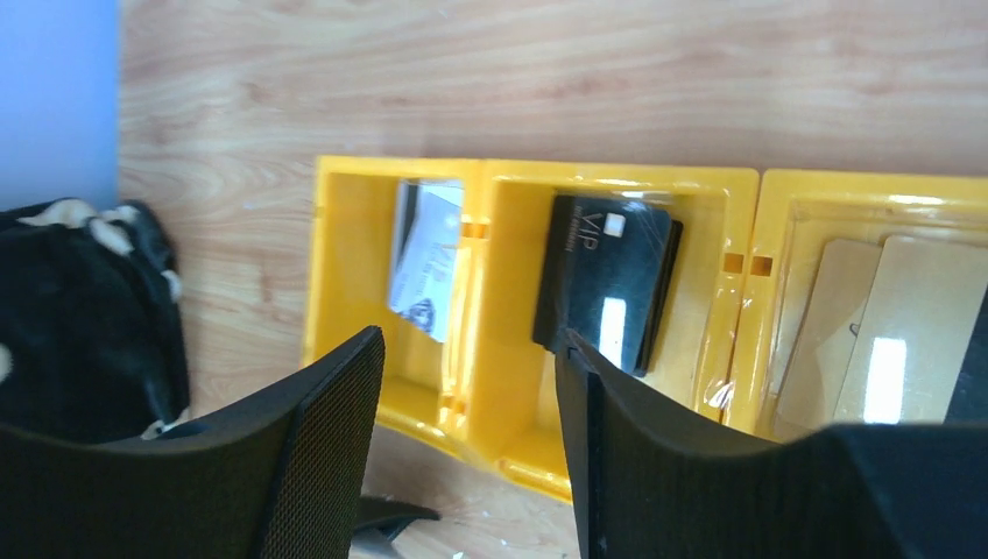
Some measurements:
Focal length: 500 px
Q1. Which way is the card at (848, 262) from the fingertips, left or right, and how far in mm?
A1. 164 millimetres right.

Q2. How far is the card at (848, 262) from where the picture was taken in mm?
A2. Roughly 219 millimetres.

